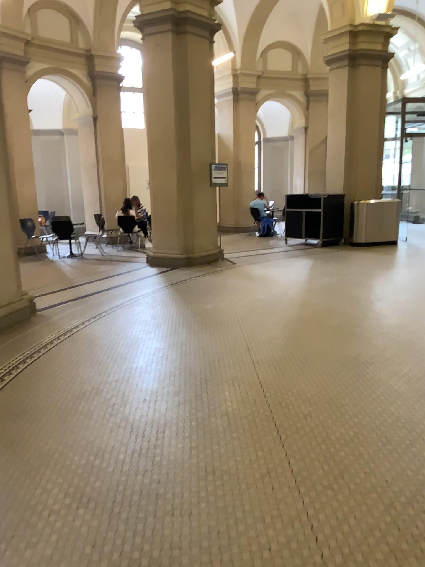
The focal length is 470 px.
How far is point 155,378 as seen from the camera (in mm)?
3588

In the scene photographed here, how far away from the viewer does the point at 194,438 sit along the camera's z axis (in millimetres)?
2717

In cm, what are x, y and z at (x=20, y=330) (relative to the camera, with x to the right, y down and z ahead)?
(-199, 50, 486)

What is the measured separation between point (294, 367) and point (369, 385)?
0.59 m

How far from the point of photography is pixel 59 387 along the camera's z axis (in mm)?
3459

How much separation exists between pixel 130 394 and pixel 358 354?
6.36 ft

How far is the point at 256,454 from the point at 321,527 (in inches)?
23.6

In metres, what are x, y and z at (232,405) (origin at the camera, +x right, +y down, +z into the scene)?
(0.13, 0.81, 3.12)

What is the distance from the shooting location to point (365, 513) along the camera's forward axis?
208 centimetres

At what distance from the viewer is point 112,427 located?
2.87 m

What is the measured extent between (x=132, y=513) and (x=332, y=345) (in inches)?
102

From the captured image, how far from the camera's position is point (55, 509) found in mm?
2146

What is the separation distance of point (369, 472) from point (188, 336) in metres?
2.45

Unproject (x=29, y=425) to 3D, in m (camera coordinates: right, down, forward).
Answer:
(-1.14, 0.88, 2.92)

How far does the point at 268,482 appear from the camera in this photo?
231cm

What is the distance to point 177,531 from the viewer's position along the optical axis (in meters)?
2.00

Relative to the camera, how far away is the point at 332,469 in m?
2.40
